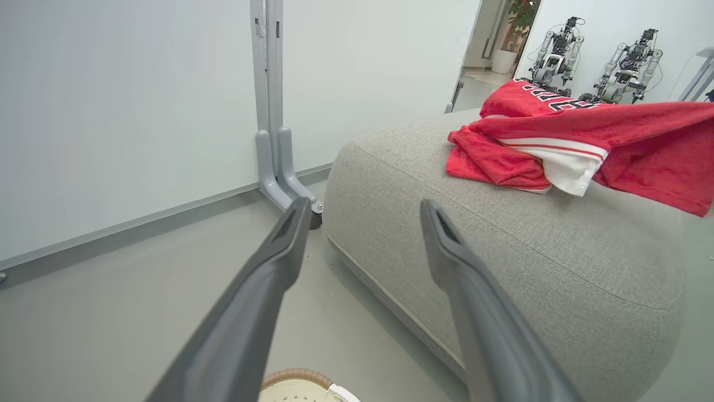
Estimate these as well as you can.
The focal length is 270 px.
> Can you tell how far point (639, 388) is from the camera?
27.4 cm
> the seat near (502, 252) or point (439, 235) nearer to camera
Point (439, 235)
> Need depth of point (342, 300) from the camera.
59.7 cm
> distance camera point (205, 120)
61.9 cm
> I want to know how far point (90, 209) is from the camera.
53.5 cm
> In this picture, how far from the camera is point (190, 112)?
59.1 cm
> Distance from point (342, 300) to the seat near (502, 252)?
37.5 cm
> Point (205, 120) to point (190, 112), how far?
3.5 cm
